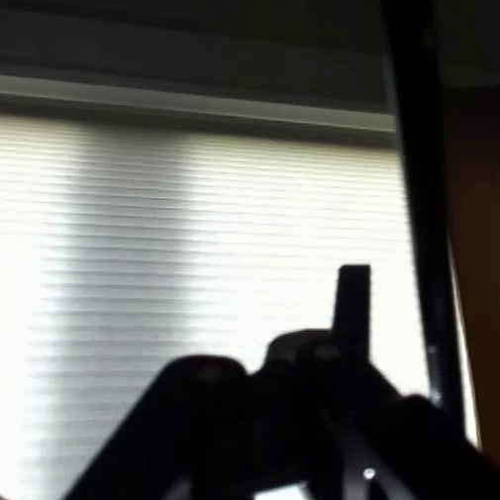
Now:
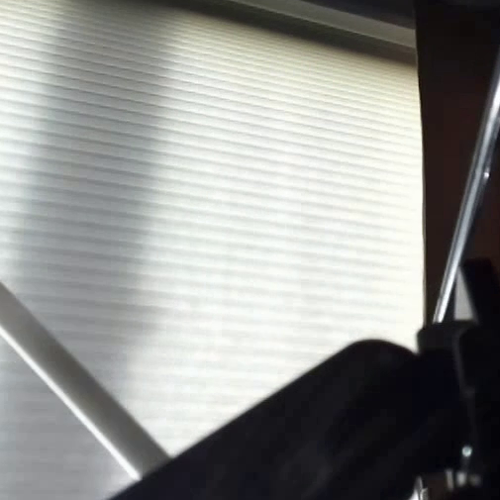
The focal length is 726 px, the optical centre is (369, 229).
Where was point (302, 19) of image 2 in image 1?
[314, 123]
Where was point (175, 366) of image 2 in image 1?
hidden
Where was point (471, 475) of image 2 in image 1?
on the gripper
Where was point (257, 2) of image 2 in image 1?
[269, 114]
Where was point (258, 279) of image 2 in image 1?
hidden
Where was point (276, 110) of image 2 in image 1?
[299, 215]
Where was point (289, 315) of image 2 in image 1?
hidden
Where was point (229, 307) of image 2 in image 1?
hidden
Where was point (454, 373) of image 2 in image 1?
on the gripper
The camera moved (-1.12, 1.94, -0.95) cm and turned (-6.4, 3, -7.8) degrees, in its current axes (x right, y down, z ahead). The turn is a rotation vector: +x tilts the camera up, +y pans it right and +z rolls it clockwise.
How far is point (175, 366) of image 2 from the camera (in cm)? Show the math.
In image 1: hidden, so can't triangulate
Depth by eye ≈ 98.1 cm
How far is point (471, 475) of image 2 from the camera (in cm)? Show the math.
In image 1: it moves with the camera, so can't triangulate
Depth by eye ≈ 9.1 cm
